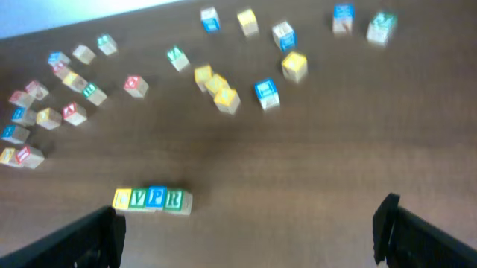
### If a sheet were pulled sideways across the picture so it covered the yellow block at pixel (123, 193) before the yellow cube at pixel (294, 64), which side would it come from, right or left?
left

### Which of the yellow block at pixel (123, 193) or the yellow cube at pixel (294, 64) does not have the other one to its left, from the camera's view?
the yellow block

